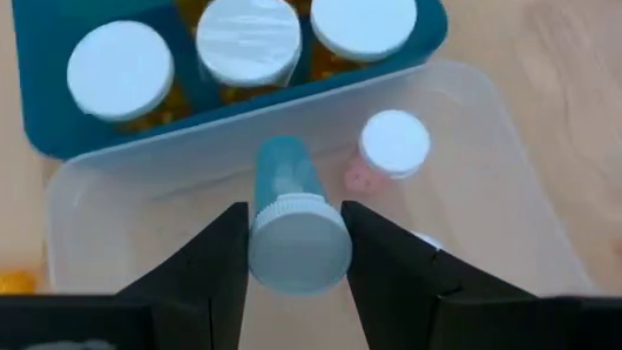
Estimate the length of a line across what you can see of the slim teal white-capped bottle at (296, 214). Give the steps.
True span ~ 2.0 cm
Opposite edges: (255, 214), (339, 214)
Span in the image = 339 - 255 = 84 px
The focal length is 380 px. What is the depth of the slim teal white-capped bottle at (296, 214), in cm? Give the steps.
Depth = focal length * true span / span in the image = 380 * 2.0 / 84 = 9.0 cm
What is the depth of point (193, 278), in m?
0.063
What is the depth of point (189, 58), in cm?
23.6
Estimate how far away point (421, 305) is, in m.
0.062
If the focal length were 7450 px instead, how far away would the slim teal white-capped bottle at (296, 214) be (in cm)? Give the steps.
Depth = focal length * true span / span in the image = 7450 * 2.0 / 84 = 177.4 cm
